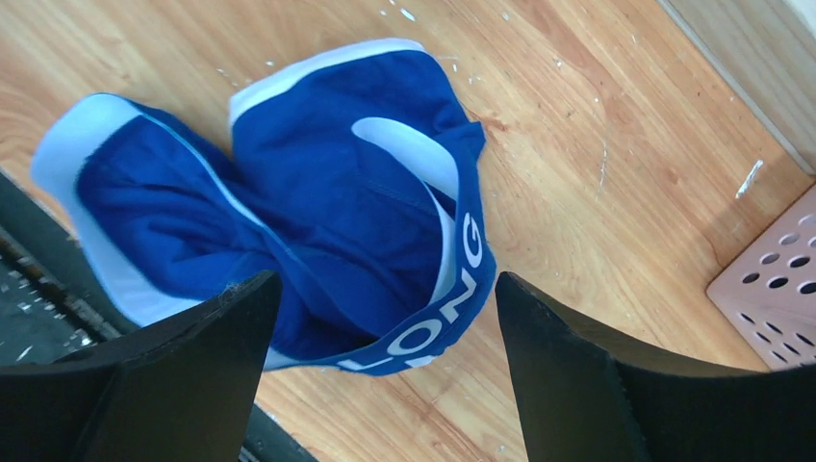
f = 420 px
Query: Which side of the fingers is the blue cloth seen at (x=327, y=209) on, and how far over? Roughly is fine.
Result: 3 cm to the left
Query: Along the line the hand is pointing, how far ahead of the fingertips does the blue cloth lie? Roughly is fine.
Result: 5 cm
